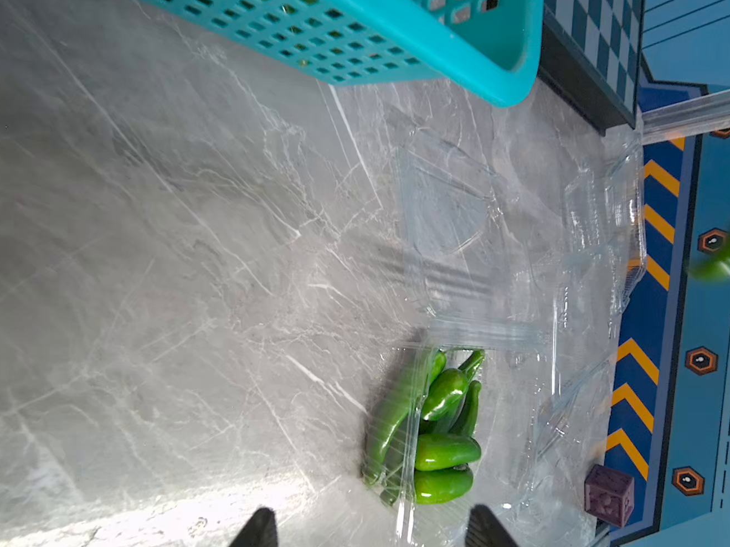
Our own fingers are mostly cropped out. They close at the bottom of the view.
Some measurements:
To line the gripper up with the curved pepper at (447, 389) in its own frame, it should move 5.2 centimetres right and 7.8 centimetres down.
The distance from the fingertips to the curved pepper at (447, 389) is 18.2 centimetres.
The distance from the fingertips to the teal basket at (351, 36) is 16.9 centimetres.
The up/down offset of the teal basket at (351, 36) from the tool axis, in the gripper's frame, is 11.5 centimetres up.
